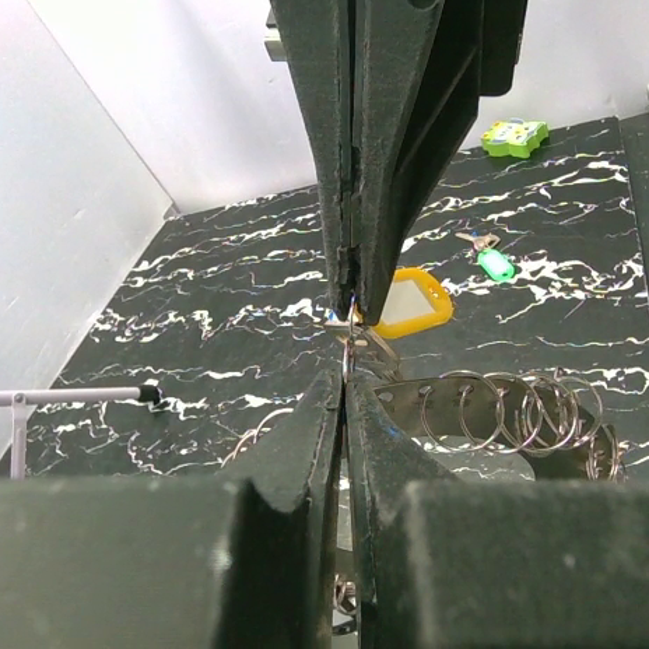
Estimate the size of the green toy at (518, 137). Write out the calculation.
Real size ≈ 7.2 cm
Endpoints: (483, 136), (543, 139)
Apparent size = √((543 - 483)² + (139 - 136)²) = 60 px
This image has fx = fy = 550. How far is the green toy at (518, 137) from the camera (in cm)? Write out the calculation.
Distance = focal length × real size / apparent size = 550 × 7.2 / 60 = 66.0 cm
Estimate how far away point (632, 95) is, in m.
0.64
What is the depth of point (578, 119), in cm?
67.6
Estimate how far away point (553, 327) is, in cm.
46.5
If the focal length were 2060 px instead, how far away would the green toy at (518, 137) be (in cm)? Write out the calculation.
Distance = focal length × real size / apparent size = 2060 × 7.2 / 60 = 247.2 cm
